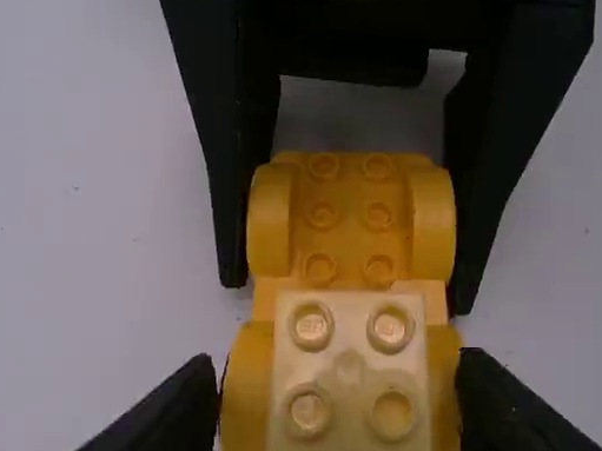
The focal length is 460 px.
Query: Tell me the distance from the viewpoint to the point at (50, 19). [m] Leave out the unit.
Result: 0.212
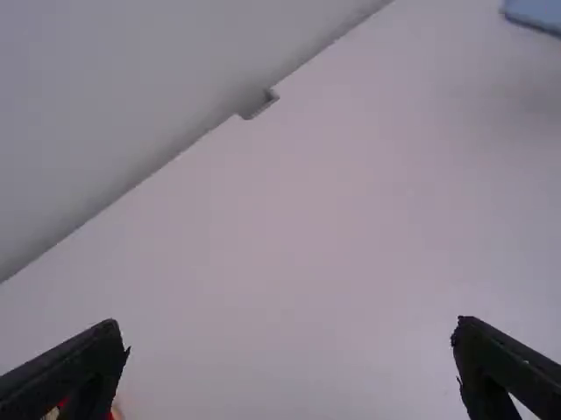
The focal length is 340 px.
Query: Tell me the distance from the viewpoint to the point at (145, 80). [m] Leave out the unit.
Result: 0.436
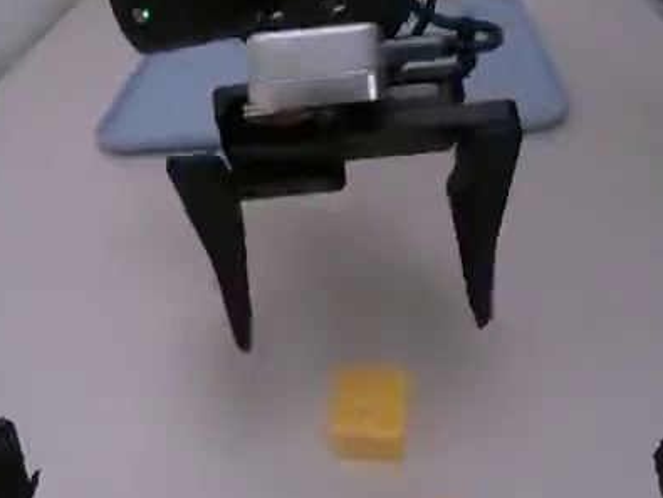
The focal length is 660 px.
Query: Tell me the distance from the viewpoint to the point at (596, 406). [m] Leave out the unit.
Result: 0.310
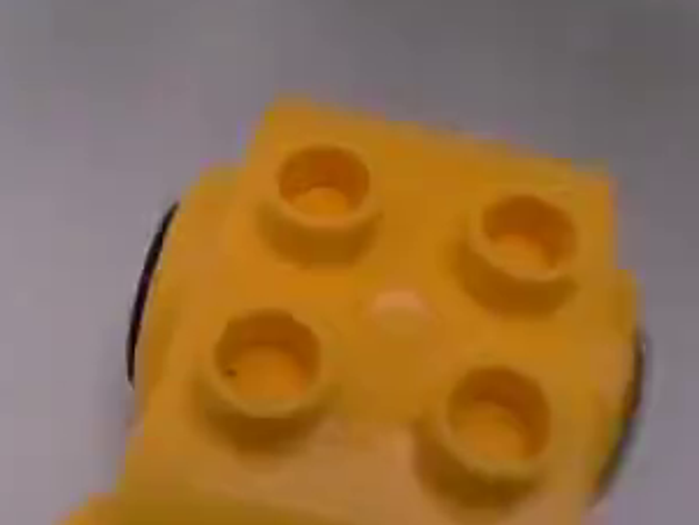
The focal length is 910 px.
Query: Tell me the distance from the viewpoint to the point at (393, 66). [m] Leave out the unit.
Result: 0.174
